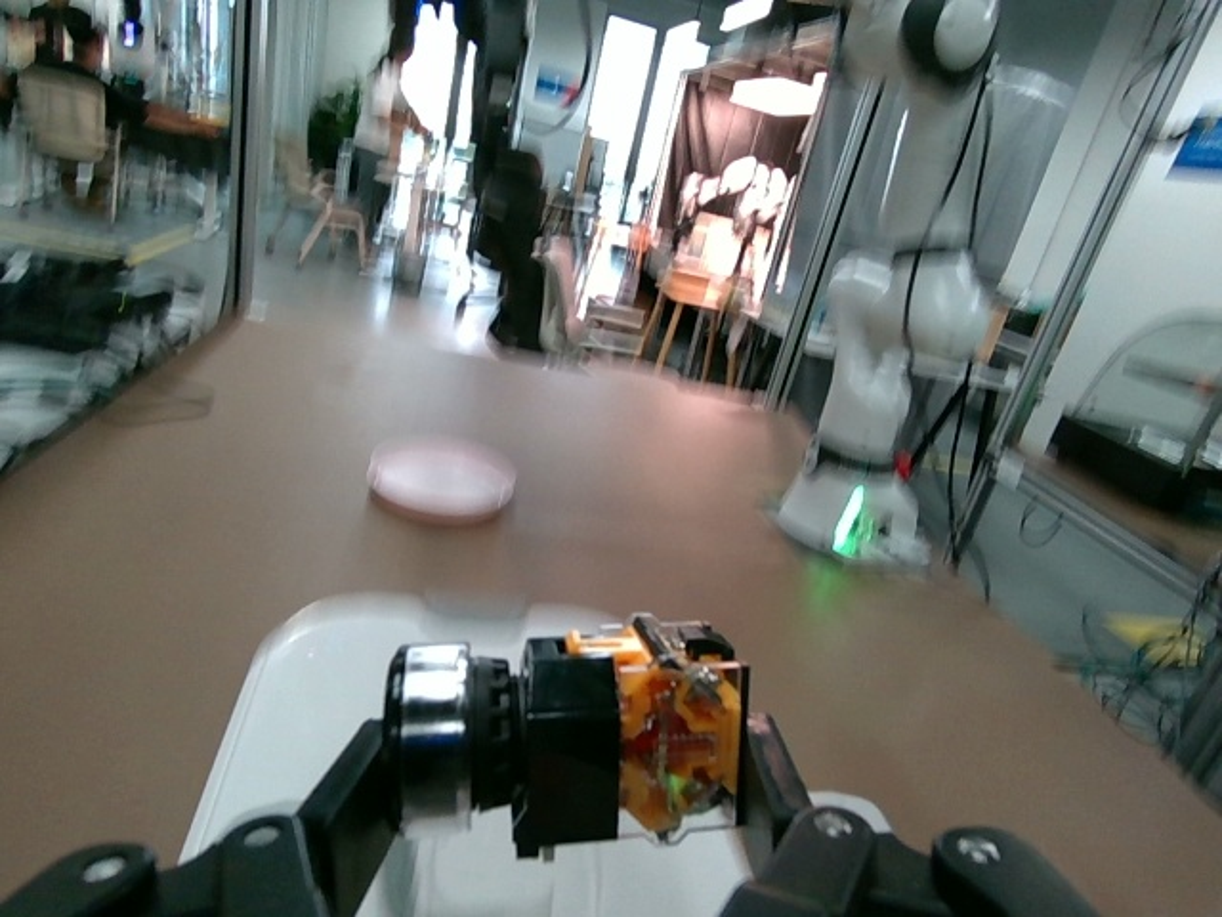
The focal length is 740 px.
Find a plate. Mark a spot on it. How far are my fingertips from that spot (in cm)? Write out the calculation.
Where the fingertips would meet: pixel (570, 746), depth ≈ 16.4 cm
Plate: pixel (443, 482), depth ≈ 95.0 cm
Ahead = object depth - fingertip depth = 95.0 - 16.4 = 78.6 cm
Right of the fingertips ≈ -21.2 cm
Down from the fingertips ≈ -4.2 cm
Distance = √(ahead² + right² + down²) = √(78.6² + (-21.2)² + (-4.2)²) = 81.5 cm
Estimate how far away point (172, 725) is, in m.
0.537
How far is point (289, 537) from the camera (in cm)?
79.6
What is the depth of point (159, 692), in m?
0.562
